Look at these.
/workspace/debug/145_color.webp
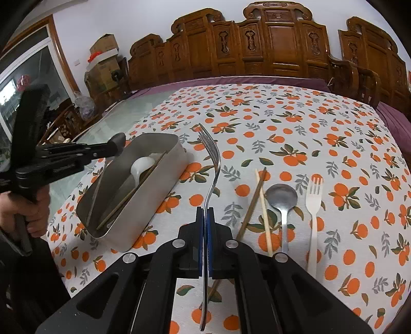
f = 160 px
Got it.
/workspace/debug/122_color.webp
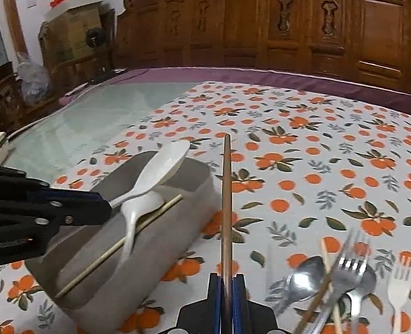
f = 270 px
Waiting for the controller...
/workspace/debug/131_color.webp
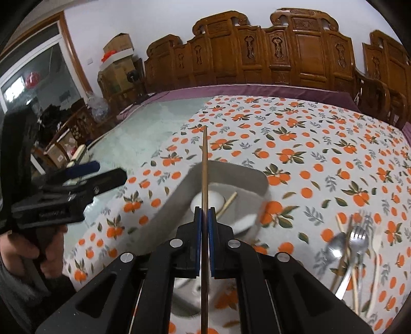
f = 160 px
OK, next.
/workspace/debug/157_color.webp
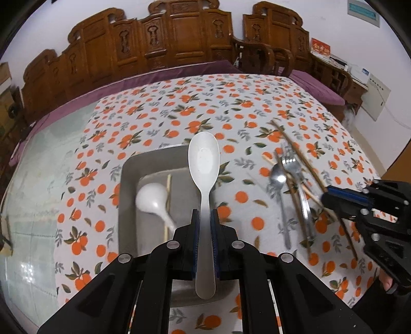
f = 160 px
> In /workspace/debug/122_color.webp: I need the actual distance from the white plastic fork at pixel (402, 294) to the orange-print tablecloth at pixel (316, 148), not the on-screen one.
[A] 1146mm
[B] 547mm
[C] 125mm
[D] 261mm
[D] 261mm
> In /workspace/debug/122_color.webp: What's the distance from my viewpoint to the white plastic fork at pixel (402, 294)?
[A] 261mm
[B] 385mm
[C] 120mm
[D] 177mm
[D] 177mm
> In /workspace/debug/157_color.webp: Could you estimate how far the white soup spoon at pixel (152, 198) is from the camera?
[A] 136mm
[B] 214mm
[B] 214mm
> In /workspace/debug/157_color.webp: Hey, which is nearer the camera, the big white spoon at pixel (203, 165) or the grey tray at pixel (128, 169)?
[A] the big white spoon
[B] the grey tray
[A] the big white spoon
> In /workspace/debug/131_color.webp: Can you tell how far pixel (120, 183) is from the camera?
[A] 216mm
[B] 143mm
[B] 143mm
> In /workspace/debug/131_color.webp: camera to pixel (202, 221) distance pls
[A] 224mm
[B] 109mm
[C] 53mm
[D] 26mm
[B] 109mm
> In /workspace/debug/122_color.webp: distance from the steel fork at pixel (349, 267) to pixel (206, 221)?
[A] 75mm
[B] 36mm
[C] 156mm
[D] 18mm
[C] 156mm
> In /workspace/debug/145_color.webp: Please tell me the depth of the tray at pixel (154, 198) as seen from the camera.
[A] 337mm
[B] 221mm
[B] 221mm
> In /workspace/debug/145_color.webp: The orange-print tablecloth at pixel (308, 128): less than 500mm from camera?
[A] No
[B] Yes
[B] Yes
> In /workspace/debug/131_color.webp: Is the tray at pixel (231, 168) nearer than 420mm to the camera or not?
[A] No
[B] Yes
[B] Yes
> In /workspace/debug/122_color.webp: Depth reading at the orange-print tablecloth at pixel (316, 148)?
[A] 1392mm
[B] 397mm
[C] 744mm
[B] 397mm
